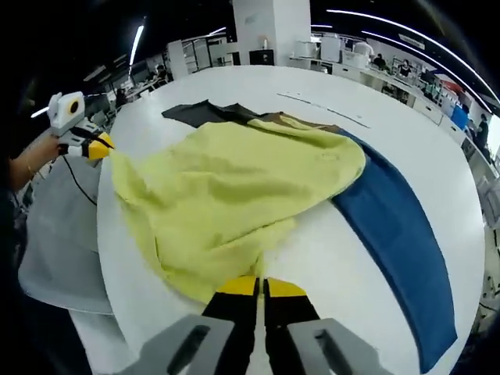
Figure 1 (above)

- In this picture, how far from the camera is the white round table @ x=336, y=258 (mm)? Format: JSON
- {"result_mm": 143}
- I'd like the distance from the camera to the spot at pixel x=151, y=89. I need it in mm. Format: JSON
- {"result_mm": 3401}
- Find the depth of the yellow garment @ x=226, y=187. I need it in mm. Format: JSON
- {"result_mm": 184}
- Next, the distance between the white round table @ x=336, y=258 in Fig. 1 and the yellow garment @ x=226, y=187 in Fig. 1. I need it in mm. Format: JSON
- {"result_mm": 139}
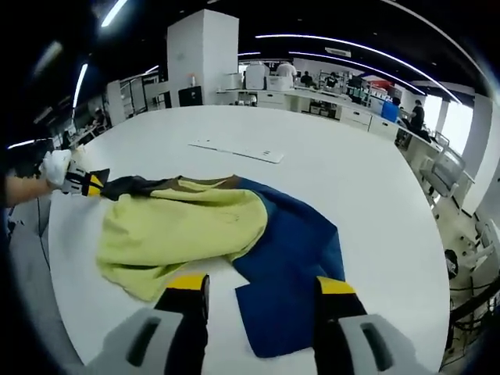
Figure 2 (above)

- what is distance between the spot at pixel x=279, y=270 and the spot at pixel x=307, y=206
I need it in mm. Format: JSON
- {"result_mm": 109}
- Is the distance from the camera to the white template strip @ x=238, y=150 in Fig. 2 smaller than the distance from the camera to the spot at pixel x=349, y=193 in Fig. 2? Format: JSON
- {"result": false}
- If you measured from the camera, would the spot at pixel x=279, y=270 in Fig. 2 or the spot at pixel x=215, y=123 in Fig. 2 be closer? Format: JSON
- {"result": "spot at pixel x=279, y=270 in Fig. 2"}
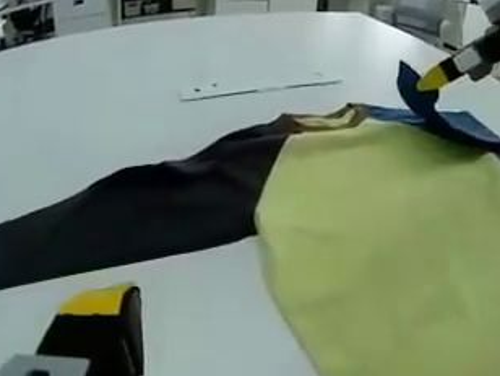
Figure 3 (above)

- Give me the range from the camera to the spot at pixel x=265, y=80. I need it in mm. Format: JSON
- {"result_mm": 595}
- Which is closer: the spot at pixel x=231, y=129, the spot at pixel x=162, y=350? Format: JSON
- {"result": "spot at pixel x=162, y=350"}
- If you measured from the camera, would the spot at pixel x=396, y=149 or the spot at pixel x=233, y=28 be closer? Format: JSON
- {"result": "spot at pixel x=396, y=149"}
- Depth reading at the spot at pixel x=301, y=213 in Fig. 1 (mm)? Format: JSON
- {"result_mm": 175}
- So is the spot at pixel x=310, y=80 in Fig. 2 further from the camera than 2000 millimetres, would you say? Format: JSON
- {"result": true}
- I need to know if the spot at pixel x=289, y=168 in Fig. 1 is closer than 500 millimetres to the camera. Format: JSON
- {"result": true}
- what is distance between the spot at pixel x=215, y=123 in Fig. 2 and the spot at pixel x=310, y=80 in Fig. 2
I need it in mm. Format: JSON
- {"result_mm": 5330}
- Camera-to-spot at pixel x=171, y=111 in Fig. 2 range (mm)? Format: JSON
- {"result_mm": 1007}
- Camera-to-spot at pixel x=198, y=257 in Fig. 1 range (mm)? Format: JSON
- {"result_mm": 135}
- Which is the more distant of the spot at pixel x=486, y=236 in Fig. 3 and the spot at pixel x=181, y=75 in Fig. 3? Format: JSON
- {"result": "spot at pixel x=181, y=75 in Fig. 3"}
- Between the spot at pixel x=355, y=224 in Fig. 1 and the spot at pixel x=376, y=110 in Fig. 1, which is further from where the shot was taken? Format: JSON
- {"result": "spot at pixel x=376, y=110 in Fig. 1"}
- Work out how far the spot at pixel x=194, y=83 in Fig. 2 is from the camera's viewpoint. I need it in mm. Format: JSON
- {"result_mm": 2042}
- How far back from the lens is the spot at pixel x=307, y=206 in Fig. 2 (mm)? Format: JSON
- {"result_mm": 244}
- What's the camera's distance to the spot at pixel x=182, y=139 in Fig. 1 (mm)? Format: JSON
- {"result_mm": 301}
